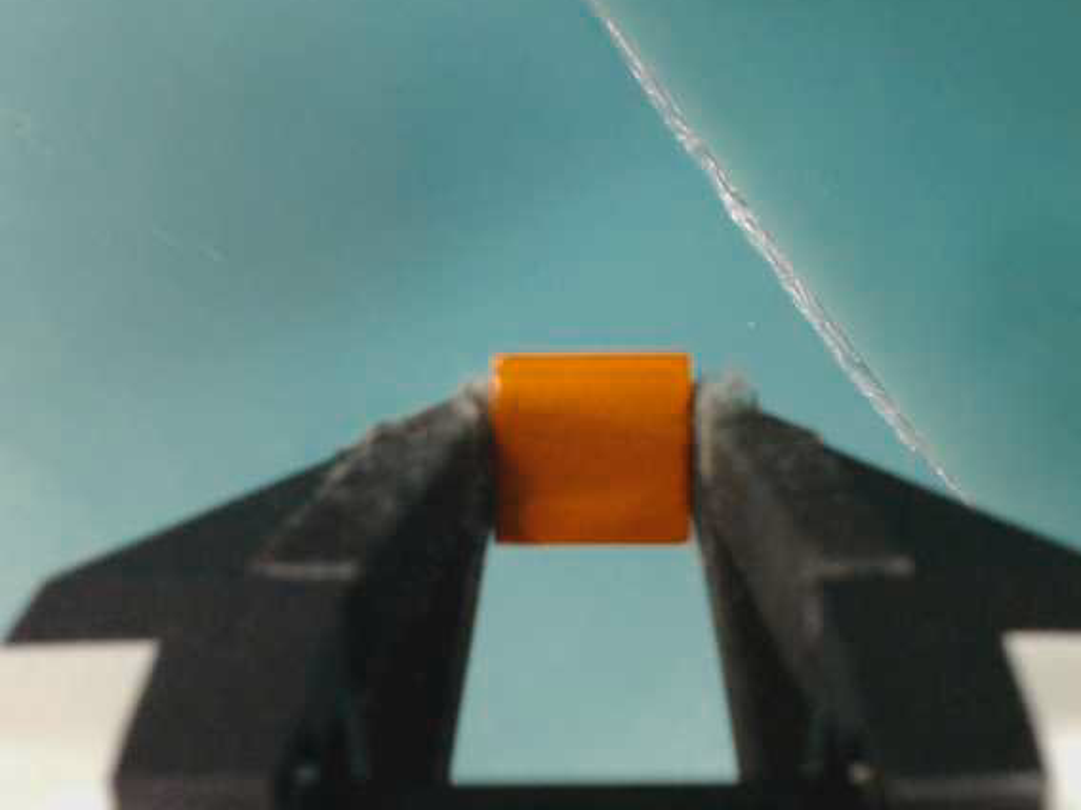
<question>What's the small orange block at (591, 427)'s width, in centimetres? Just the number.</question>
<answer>2.2</answer>
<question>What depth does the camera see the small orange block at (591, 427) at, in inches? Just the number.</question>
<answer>5.5</answer>
